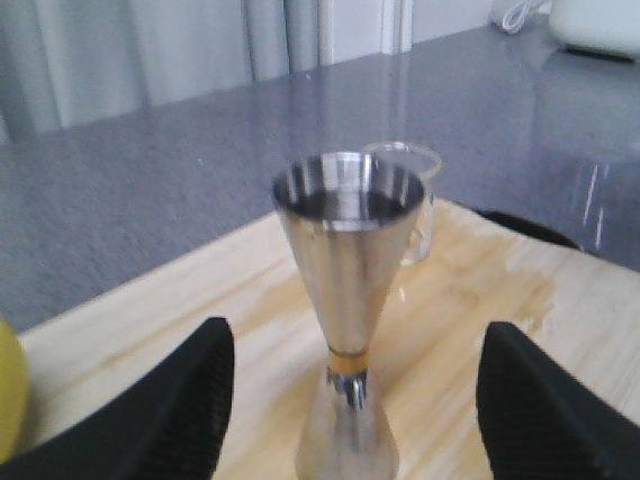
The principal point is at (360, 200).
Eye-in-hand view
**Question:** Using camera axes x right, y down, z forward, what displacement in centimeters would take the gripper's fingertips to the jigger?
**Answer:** [-0.3, -3.1, 6.9]

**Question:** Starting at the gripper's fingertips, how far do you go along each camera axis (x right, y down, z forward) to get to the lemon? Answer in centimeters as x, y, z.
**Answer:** [-12.9, 2.9, 9.2]

